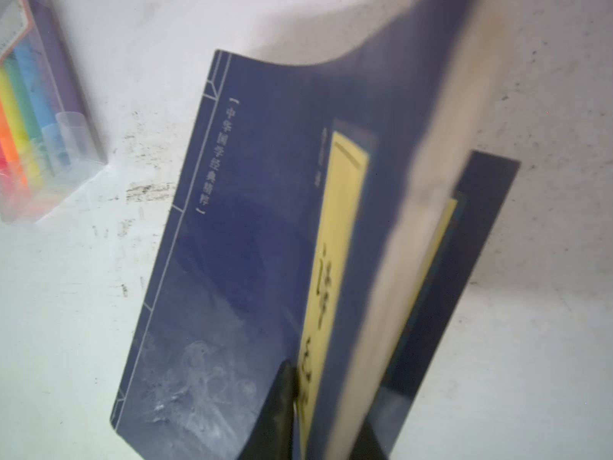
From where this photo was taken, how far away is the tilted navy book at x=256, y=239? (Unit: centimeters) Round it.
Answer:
11
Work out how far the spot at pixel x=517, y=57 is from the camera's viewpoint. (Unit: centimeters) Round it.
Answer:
11
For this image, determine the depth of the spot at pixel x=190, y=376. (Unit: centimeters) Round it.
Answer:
12
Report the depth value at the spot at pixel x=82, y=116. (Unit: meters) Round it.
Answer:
0.17
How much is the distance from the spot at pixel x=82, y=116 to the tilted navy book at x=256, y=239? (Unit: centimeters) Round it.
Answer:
16
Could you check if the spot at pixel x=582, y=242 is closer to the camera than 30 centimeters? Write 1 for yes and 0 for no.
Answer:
1
